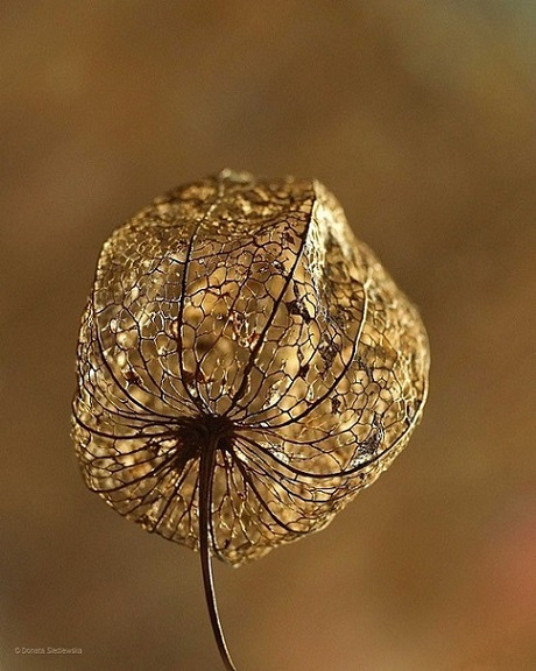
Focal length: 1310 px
- Does the skeletal lantern husk at [245, 366] measure wider than 0.02 m across?
A. No
B. Yes
- B
